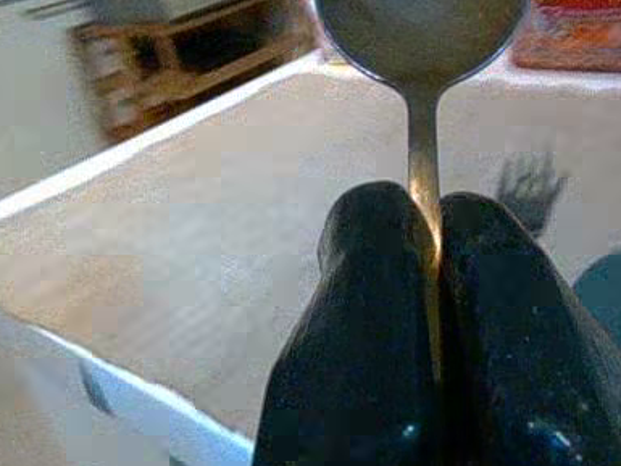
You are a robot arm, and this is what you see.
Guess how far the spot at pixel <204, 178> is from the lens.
It's about 41.6cm away.
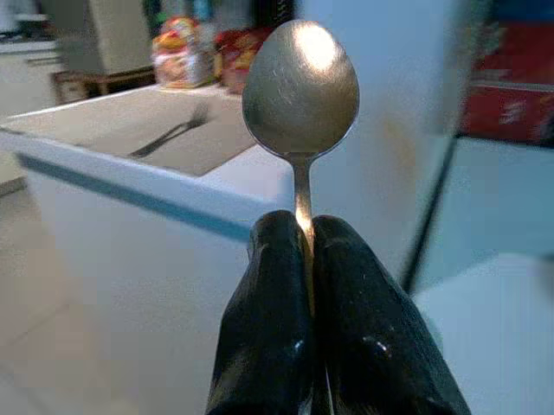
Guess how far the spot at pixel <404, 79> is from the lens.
It's about 20.1cm away.
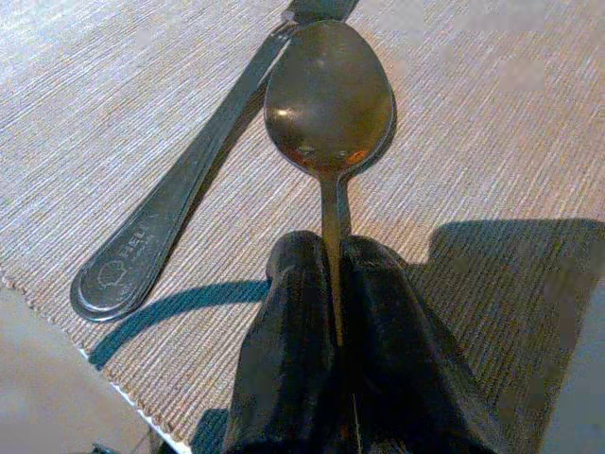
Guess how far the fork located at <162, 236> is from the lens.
It's about 10.7cm away.
